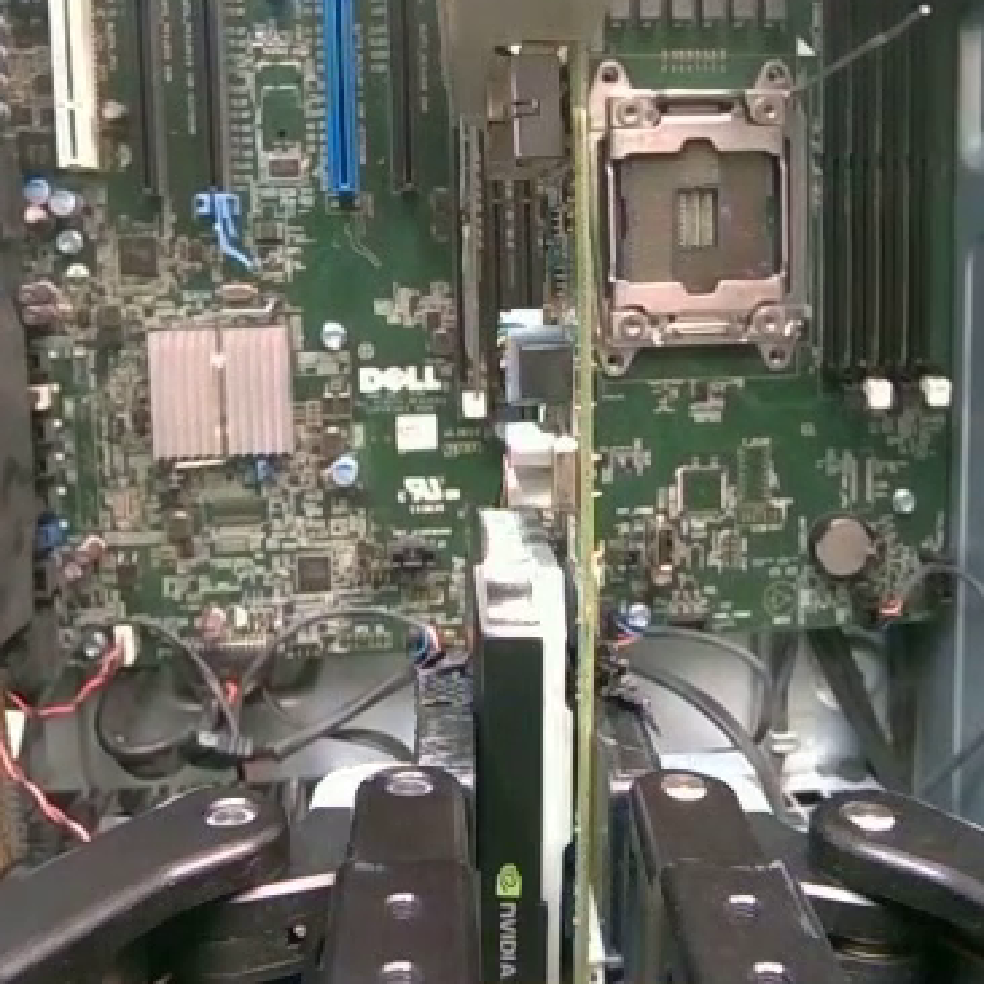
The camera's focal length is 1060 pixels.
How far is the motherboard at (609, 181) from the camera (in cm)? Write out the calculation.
True size ≈ 30.2 cm
Opposite edges: (25, 203), (946, 169)
Size in the image = √((946 − 25)² + (203 − 169)²) = 922 px
Distance = focal length × true size ÷ size in the image = 1060 × 30.2 ÷ 922 = 34.7 cm
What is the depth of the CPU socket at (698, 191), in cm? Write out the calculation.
True size ≈ 8.4 cm
Opposite edges: (696, 90), (702, 345)
Size in the image = √((702 − 696)² + (345 − 90)²) = 255 px
Distance = focal length × true size ÷ size in the image = 1060 × 8.4 ÷ 255 = 34.9 cm
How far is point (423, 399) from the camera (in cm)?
35.1
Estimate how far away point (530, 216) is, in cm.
34.5
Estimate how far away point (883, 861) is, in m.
0.092
